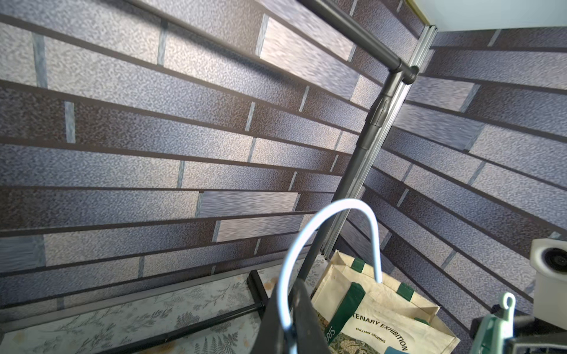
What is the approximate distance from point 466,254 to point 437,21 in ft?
2.326

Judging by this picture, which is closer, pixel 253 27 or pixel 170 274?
pixel 253 27

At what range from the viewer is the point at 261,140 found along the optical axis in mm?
574

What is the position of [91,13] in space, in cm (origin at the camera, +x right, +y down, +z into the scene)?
(-30.1, -23.5, 30.8)

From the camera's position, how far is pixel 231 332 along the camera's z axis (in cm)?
54.1

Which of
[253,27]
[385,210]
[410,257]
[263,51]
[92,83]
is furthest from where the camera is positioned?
[385,210]

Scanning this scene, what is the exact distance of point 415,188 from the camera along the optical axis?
2.343 ft

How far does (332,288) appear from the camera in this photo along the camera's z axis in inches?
21.85

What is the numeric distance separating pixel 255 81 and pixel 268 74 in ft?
0.135

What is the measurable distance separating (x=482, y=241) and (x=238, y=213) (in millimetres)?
721

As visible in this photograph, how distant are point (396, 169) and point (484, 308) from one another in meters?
0.447

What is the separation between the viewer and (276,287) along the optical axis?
0.081 m

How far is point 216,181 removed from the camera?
55.4 centimetres

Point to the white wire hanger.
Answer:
[349, 202]

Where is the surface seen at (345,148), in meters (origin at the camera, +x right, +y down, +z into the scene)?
(0.232, -0.100, 0.784)

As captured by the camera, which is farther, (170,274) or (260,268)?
(260,268)

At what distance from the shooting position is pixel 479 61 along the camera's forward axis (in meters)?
0.595

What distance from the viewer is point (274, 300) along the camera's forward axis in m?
0.079
